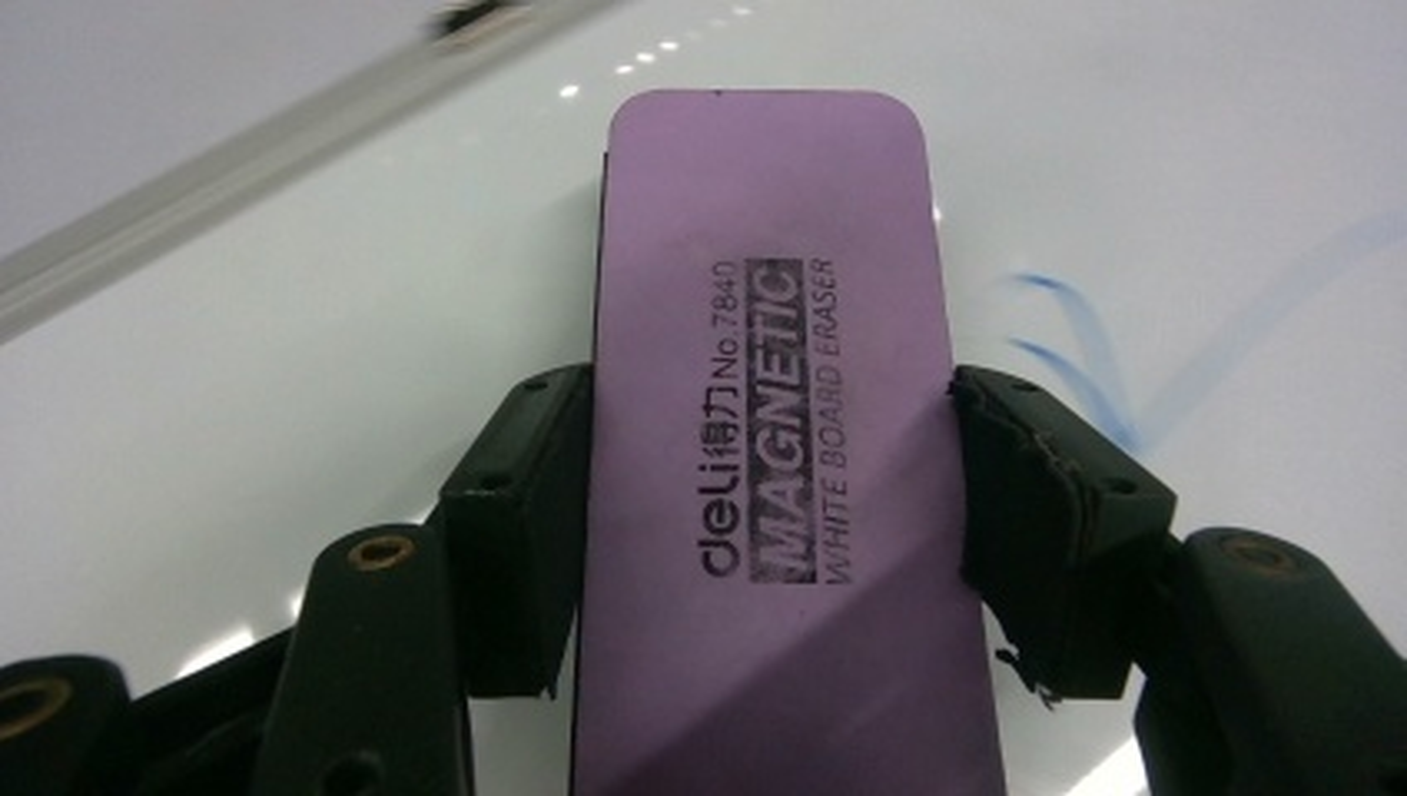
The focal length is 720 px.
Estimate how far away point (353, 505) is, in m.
0.12
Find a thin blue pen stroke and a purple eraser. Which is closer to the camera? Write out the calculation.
Thin blue pen stroke: pixel (1136, 429), depth ≈ 12.5 cm
Purple eraser: pixel (784, 674), depth ≈ 7.8 cm
Comparison: 7.8 < 12.5
Closer to the camera: purple eraser
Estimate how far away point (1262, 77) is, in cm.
15.0
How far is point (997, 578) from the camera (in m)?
0.08
